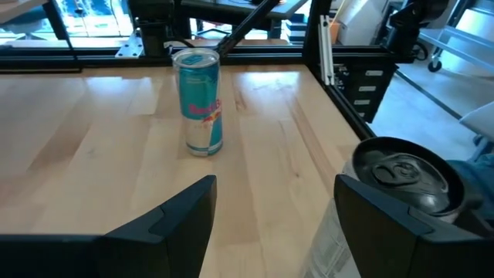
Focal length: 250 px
Where along the depth axis is the can located at (196, 61), counting from the camera, in metres? Format: JSON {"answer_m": 0.284}
the can located at (196, 61) how wide
In metres, please. Format: JSON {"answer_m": 0.049}
What is the length of the can located at (196, 61) at its widest or tallest, whichever is longer, in metres? Format: JSON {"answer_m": 0.139}
